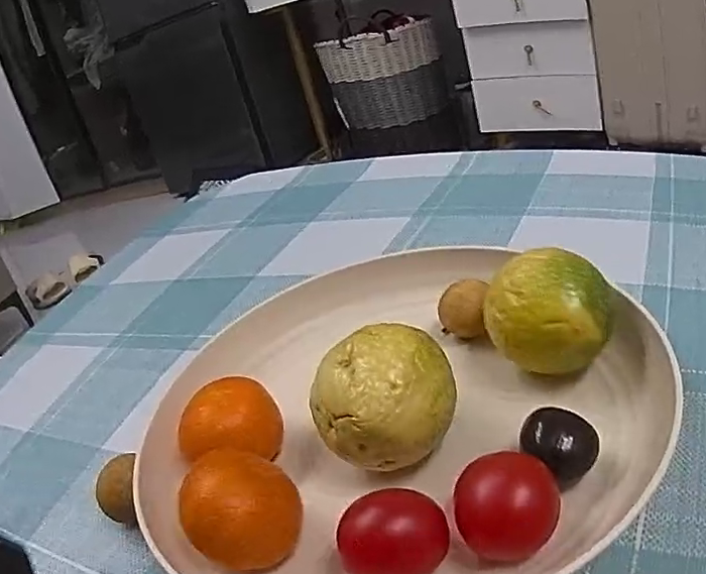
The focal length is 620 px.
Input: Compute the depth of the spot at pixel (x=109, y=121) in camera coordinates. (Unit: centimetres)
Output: 268.5
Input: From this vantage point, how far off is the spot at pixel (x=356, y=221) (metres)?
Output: 0.457
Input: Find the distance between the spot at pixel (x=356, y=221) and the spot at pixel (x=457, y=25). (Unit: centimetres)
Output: 167.0
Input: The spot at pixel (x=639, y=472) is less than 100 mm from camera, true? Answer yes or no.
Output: No
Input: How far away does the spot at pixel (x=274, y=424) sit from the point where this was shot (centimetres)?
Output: 23.9
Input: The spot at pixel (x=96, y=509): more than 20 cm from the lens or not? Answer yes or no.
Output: Yes
